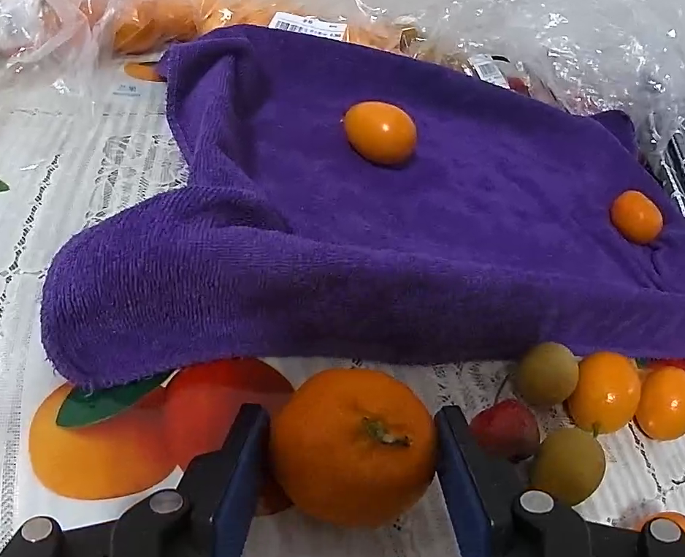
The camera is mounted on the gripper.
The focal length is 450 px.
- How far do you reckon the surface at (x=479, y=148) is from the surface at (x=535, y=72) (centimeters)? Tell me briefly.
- 14.1 centimeters or so.
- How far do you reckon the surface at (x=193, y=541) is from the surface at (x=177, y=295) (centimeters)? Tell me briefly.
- 6.7 centimeters or so.
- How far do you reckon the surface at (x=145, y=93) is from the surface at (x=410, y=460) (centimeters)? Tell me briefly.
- 24.6 centimeters or so.
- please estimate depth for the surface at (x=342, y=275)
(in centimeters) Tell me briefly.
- I'd estimate 12.9 centimeters.
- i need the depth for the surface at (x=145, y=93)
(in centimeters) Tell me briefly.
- It's roughly 23.5 centimeters from the lens.
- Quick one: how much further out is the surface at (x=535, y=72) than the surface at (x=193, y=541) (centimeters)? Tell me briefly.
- Looks like 28.2 centimeters.
